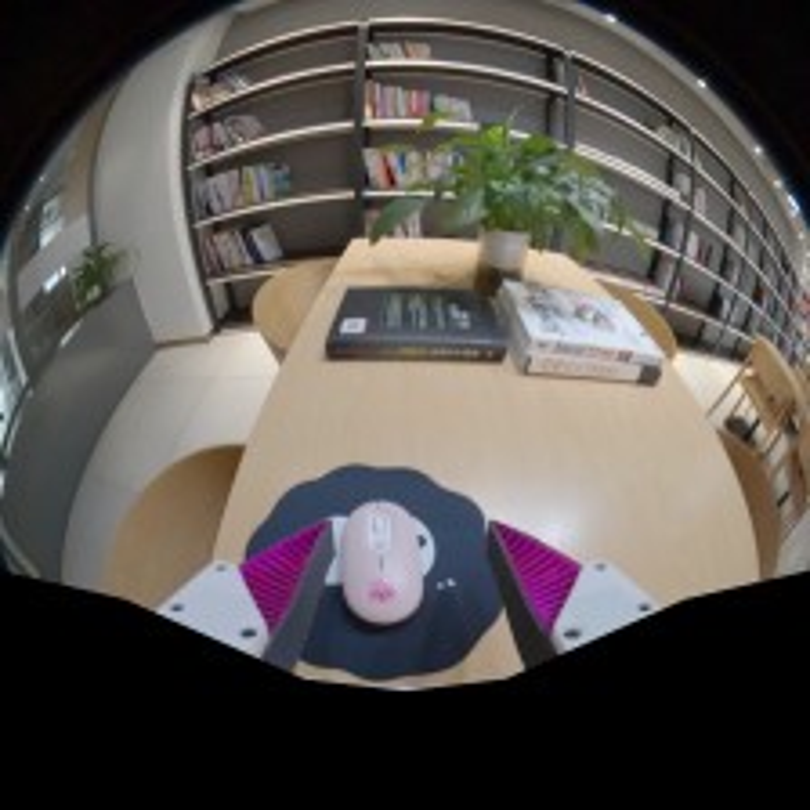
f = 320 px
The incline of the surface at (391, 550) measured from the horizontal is 19°.
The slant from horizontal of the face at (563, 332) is 1°.
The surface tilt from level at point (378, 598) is 14°.
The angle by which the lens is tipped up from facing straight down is 45°.
